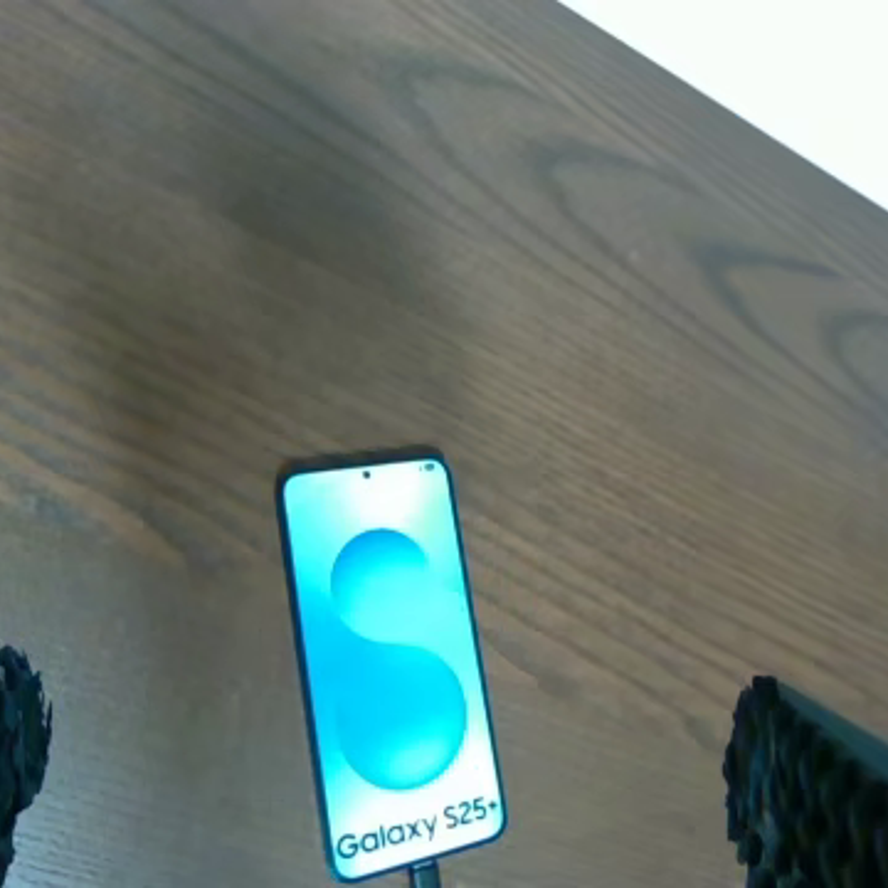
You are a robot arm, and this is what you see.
Lining up with the phone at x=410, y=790 — what's the left/right and up/down move for the gripper (inches)?
Right: 0.4 inches, down: 7.3 inches
how much further does the gripper need to advance to be level with the phone
[inches]
5.9 inches
